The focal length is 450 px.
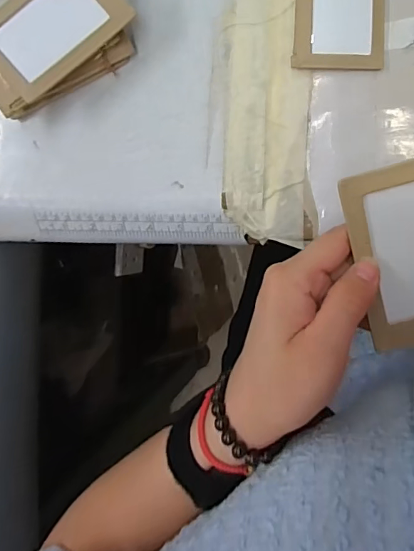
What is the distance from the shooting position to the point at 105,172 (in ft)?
1.25

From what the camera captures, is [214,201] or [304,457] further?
[214,201]

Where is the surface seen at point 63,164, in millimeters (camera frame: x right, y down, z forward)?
(-116, -97, 390)

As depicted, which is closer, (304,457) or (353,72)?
(304,457)

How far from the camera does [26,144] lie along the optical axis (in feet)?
1.30

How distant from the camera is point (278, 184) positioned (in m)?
0.35

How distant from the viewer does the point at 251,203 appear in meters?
0.36

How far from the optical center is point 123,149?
1.231 ft

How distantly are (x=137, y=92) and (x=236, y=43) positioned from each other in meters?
0.09

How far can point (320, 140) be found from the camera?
336mm

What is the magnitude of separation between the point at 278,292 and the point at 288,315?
0.043 ft

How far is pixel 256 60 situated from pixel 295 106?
0.05 m

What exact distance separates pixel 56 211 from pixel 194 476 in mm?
236

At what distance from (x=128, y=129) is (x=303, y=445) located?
26.7cm

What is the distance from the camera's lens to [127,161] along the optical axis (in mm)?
376

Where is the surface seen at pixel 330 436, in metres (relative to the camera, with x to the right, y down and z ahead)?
(0.070, 0.084, 0.262)

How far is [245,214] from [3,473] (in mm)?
343

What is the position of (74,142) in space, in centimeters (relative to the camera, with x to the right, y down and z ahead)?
(-10.7, -11.5, 38.3)

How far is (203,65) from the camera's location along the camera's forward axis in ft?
1.15

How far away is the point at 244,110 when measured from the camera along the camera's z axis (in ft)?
1.13
